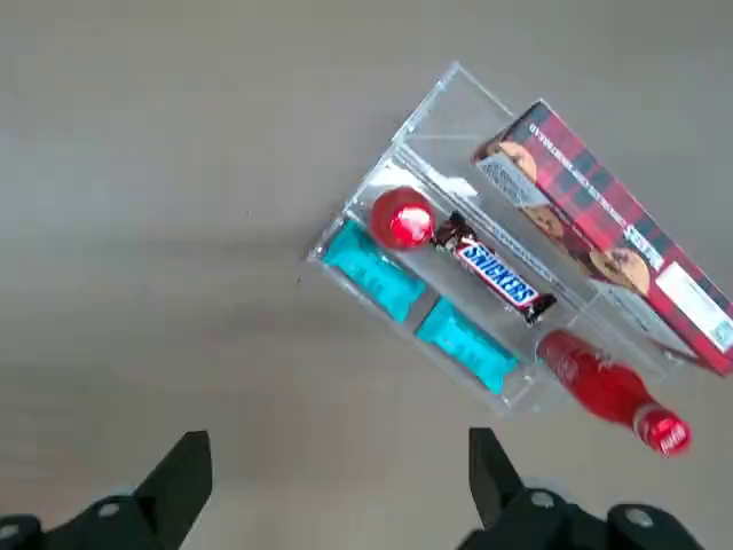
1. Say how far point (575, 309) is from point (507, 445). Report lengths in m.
The distance separating point (575, 309) and point (507, 445) is roughly 0.227 metres.
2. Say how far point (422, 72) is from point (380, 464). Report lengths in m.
The distance separating point (422, 72) and point (380, 464) is roughly 0.486 metres.
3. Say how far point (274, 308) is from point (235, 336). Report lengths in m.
The distance separating point (274, 308) and point (235, 336) is roughly 0.061 metres.
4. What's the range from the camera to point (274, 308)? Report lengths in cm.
Looking through the camera, point (274, 308) is about 54.7 centimetres away.
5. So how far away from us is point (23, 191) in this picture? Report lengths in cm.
Looking through the camera, point (23, 191) is about 52.7 centimetres away.
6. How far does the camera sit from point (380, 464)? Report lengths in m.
The range from the camera to point (380, 464) is 0.580 metres.
